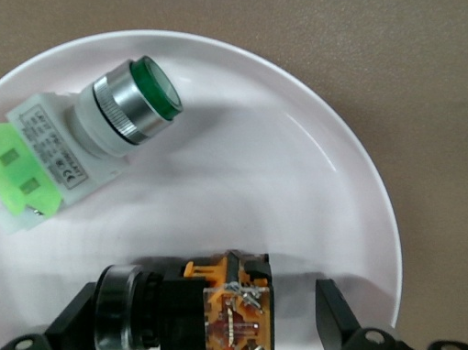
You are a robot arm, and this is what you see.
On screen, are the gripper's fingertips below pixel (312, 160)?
yes

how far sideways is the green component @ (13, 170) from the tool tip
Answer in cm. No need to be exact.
6 left

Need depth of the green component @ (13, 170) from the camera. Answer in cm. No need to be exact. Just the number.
12

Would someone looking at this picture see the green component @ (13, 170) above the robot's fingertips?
yes

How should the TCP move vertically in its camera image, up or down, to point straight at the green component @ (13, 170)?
up

